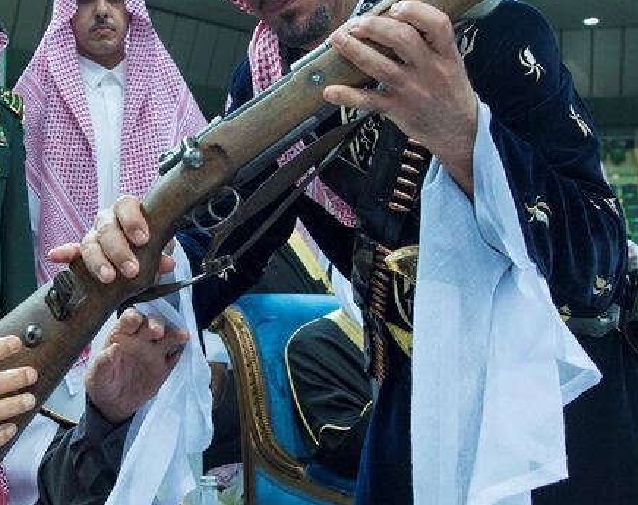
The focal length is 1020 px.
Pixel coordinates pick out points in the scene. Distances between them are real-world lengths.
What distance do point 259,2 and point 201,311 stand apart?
0.55 m

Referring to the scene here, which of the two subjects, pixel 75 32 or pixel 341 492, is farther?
pixel 75 32

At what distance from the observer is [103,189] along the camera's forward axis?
3664 mm

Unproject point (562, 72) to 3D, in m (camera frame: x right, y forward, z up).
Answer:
(0.37, 1.55, 0.28)

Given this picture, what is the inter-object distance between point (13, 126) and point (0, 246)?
42cm

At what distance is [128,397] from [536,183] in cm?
87

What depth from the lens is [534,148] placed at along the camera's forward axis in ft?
4.66

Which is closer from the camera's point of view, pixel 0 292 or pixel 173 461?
pixel 173 461

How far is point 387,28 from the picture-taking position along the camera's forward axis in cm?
125

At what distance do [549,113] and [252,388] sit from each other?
1.62 meters

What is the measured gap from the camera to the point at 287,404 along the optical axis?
116 inches

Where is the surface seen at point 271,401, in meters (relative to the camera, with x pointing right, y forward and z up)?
(-0.14, 2.93, -0.42)

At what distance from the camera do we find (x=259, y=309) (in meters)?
3.09

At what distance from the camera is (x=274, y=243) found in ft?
6.08

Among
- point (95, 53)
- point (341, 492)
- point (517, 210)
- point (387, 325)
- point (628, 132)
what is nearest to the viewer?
point (517, 210)

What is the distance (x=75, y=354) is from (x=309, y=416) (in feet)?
4.80

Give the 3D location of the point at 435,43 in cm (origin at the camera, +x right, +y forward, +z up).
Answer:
(14, 124, 26)

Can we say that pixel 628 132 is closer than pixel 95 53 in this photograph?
No

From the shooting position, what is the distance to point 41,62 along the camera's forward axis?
151 inches

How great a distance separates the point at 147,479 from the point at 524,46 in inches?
34.3

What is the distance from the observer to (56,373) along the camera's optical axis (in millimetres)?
1517

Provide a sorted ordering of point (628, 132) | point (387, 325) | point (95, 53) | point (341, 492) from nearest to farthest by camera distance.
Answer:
point (387, 325) → point (341, 492) → point (95, 53) → point (628, 132)

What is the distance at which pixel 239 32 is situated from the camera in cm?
1705
